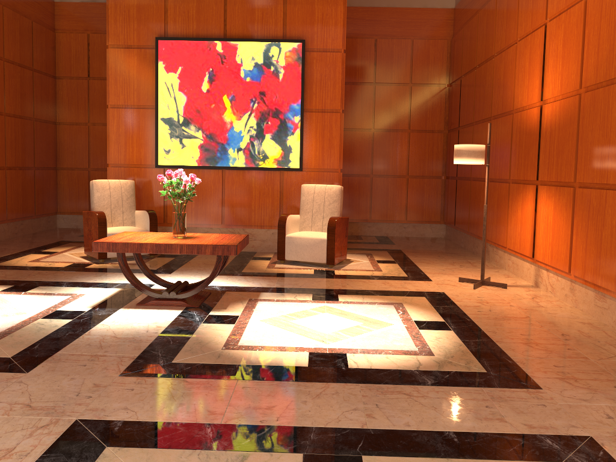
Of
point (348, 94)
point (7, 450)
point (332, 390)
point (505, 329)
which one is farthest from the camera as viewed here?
point (348, 94)

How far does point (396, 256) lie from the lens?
23.8 feet

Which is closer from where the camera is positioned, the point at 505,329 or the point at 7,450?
the point at 7,450

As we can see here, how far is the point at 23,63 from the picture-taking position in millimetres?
8372

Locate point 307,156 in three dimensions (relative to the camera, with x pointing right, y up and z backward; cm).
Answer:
(-1, 73, -724)

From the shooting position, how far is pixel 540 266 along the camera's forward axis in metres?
5.41

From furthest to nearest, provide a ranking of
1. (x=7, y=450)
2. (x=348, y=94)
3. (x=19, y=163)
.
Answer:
(x=348, y=94) > (x=19, y=163) > (x=7, y=450)

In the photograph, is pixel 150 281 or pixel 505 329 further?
pixel 150 281

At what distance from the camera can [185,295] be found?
4423 mm

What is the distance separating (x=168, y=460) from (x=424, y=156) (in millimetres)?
7966

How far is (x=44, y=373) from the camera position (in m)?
2.92

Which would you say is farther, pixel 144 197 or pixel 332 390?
pixel 144 197

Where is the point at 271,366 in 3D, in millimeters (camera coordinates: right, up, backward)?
(-211, -912, -3096)

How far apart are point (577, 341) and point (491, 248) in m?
3.31

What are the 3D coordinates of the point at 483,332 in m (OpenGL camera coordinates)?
(1.27, -0.89, -3.85)

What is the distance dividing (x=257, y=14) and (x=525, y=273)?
4670mm

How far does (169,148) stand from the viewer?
7207 mm

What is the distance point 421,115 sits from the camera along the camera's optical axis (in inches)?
367

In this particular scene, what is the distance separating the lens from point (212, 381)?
113 inches

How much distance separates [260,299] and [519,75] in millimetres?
3834

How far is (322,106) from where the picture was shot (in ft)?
23.6

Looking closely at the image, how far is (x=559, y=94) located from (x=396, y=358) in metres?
3.16

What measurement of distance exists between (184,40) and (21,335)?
4.70 metres
